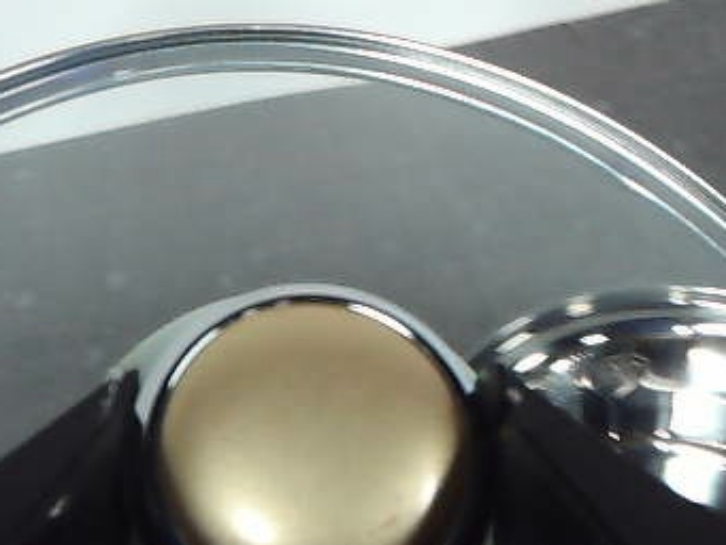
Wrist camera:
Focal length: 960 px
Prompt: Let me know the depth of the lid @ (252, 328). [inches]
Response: approximately 4.4 in

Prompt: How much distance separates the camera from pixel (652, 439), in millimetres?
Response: approximately 440 mm

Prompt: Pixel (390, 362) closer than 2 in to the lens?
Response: no

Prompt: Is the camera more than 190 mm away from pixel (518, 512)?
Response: no

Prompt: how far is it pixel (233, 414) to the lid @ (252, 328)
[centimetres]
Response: approximately 1.0 cm

